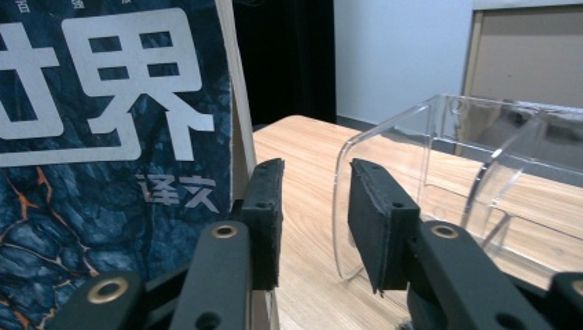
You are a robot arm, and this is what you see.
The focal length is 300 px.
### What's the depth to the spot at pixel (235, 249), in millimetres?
The depth is 64 millimetres.

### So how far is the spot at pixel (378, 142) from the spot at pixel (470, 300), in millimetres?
Roughly 191 millimetres.

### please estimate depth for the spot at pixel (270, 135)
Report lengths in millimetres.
Depth: 588 millimetres.

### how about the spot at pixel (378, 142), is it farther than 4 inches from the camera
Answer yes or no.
Yes.

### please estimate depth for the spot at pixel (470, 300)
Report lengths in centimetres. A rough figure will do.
Its depth is about 5 centimetres.

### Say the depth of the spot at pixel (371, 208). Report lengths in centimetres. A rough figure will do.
It's roughly 8 centimetres from the lens.

